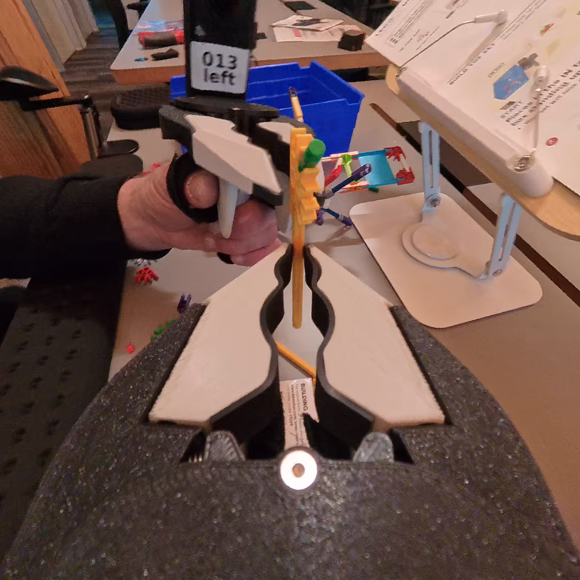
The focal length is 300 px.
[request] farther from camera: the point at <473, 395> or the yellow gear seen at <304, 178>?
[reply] The yellow gear seen at <304, 178>
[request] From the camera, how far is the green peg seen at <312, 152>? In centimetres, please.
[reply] Approximately 10.1 cm
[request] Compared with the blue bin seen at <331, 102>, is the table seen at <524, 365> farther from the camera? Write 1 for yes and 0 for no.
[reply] 0
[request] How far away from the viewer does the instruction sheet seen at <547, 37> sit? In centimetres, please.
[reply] Approximately 21.7 cm
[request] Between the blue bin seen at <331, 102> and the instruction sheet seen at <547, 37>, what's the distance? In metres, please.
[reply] Approximately 0.286 m
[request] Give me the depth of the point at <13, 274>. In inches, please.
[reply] Approximately 13.1 in
